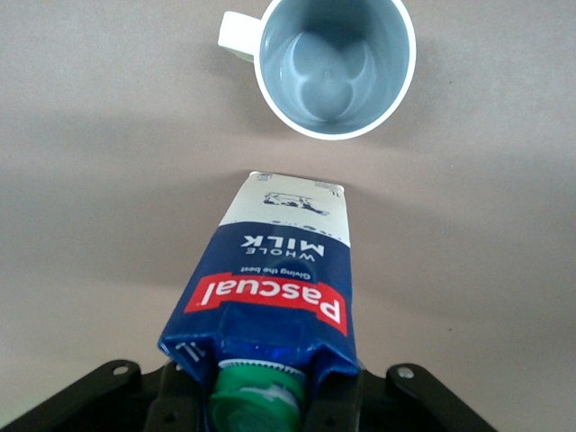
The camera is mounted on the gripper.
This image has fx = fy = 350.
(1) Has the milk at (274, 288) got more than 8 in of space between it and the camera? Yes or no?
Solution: no
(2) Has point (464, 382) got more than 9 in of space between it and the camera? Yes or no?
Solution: yes
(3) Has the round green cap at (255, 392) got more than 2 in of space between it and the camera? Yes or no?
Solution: yes
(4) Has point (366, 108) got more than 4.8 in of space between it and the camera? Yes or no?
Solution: yes
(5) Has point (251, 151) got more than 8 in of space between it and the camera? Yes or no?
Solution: yes
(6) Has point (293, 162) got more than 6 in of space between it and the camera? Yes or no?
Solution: yes
